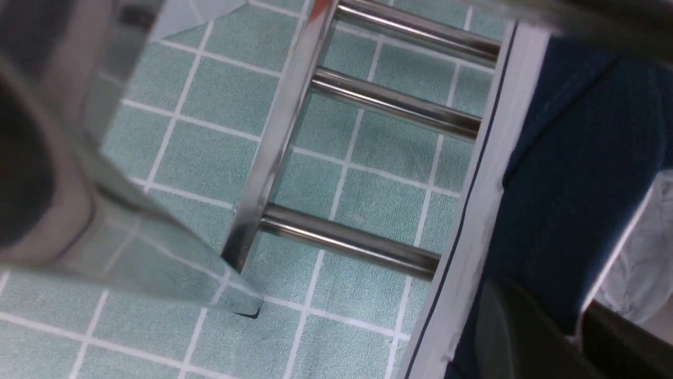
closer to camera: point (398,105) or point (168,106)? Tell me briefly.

Should be point (398,105).

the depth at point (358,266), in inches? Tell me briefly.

Roughly 9.7 inches.

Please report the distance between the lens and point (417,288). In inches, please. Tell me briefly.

Maybe 9.7 inches.

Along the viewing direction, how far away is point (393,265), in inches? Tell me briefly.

Depth: 6.9 inches.

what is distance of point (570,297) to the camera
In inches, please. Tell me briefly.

Close to 3.9 inches.

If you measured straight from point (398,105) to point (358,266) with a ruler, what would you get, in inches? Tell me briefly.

It's about 3.6 inches.

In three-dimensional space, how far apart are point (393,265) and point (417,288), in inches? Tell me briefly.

Looks like 3.1 inches.

